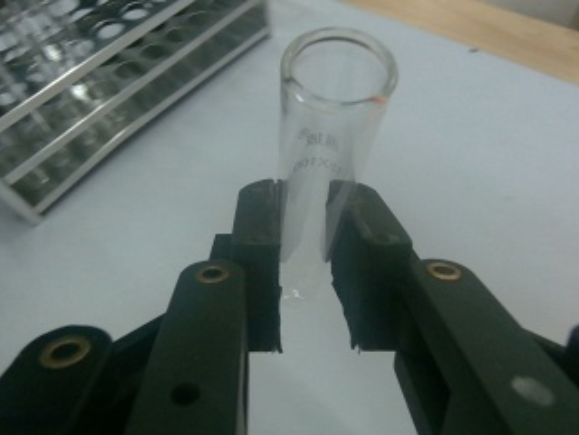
From where this photo was taken, how far away is pixel x=94, y=49? Use inches. Format: JSON
=> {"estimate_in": 8.9}
From where this photo was taken, how far away is pixel x=550, y=298? Use inches. Format: JSON
=> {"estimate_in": 8.1}
From where this photo was taken, how far away is pixel x=212, y=109? Use inches. Format: JSON
=> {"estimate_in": 11.7}
From where this photo was taken, how far away is pixel x=436, y=95? Use inches. Format: JSON
=> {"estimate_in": 11.4}
From where this photo was taken, how far away is pixel x=9, y=51? Use inches. Format: JSON
=> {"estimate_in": 9.0}
From where this photo was taken, how far away is pixel x=6, y=243? Use inches. Format: JSON
=> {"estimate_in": 9.6}
Judge whether pixel x=400, y=125 lies more than 6 inches away from the camera. Format: JSON
=> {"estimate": true}
